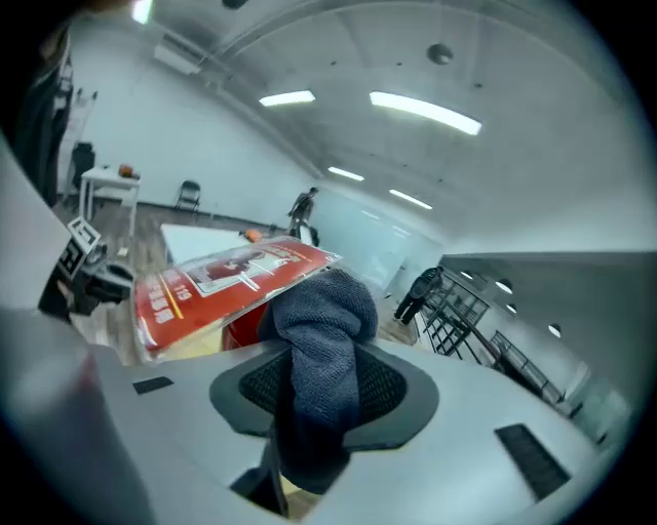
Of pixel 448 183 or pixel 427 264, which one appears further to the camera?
pixel 427 264

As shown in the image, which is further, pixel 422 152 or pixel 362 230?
pixel 362 230

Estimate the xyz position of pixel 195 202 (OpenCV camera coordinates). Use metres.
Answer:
(-3.044, -1.340, 2.869)

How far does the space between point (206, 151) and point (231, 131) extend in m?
0.788

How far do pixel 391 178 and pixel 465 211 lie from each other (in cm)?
265.1

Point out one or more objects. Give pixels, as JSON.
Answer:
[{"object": "grey-blue cloth", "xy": [320, 349]}, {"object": "tag", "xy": [222, 291]}]

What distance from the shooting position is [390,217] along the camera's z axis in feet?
17.172

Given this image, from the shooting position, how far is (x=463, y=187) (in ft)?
10.268

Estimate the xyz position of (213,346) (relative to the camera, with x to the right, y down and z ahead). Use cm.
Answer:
(-37.8, 28.9, 41.2)

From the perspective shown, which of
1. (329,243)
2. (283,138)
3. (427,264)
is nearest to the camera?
(283,138)

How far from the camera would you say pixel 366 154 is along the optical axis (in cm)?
445.9

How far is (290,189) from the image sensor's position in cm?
544.4

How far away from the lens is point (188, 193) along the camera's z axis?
281.9 cm

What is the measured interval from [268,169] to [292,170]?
1.016 meters

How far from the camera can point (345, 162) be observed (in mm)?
5327

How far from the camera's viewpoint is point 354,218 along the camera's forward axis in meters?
5.770

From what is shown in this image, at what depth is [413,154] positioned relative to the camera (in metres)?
3.255

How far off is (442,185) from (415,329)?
408.7cm
